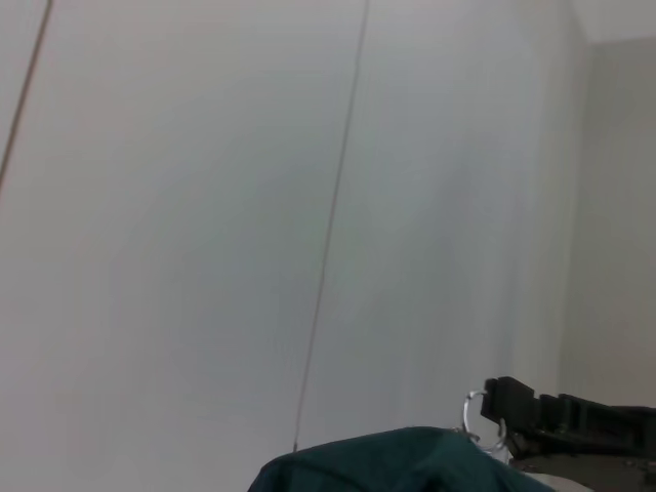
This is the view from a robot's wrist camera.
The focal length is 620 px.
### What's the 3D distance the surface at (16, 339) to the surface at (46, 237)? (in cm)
7.0

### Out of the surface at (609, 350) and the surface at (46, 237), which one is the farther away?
surface at (609, 350)

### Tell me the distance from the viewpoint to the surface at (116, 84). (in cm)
46.6

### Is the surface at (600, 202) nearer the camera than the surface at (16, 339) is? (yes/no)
no

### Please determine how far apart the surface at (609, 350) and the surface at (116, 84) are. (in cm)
134.6

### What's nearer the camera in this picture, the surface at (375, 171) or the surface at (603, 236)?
surface at (375, 171)

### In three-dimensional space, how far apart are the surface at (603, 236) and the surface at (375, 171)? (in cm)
100.0

